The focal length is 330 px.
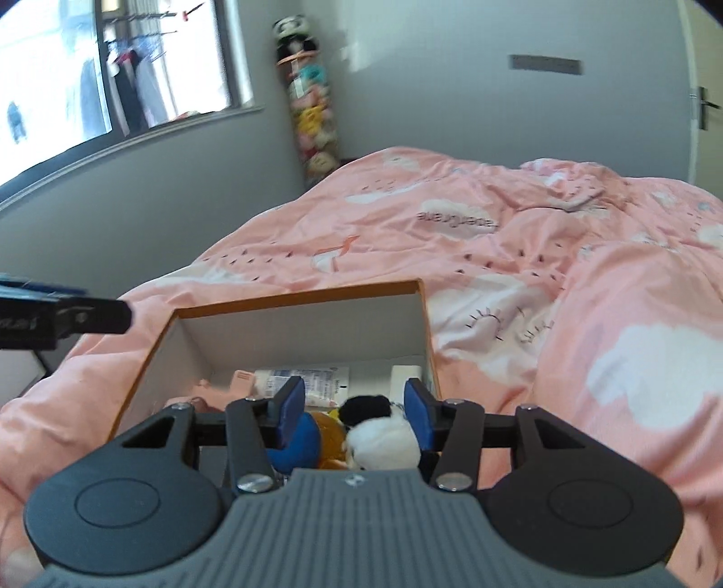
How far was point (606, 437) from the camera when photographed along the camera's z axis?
0.598 ft

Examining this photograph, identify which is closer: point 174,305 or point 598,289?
point 598,289

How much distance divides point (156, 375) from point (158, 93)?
2.268 meters

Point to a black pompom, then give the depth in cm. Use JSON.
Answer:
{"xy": [363, 407], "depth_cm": 24.6}

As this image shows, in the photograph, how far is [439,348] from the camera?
15.68 inches

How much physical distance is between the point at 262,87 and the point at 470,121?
1.313 metres

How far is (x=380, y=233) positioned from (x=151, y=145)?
131.2 centimetres

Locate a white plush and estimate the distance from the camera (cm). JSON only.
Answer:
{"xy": [384, 445], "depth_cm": 21.1}

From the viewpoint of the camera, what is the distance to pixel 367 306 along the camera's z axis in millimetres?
361

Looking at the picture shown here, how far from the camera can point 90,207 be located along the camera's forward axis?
3.479 ft

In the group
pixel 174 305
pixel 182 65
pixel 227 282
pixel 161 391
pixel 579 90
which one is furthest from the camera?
pixel 182 65

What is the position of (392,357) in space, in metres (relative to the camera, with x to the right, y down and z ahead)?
(0.047, 0.064, 0.408)

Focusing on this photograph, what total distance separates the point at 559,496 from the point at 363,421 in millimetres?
200

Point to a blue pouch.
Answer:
(296, 445)

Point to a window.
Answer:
(113,76)

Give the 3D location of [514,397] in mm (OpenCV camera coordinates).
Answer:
(177, 102, 334)

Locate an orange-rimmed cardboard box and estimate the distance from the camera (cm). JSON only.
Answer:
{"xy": [298, 298], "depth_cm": 35.8}

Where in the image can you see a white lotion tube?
(312, 380)

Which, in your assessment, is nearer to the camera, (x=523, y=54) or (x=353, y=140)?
(x=523, y=54)

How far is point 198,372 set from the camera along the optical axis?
16.35 inches

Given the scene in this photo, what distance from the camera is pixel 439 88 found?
1.701m

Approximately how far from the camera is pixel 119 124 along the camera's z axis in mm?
1154

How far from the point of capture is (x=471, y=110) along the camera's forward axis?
1.688m
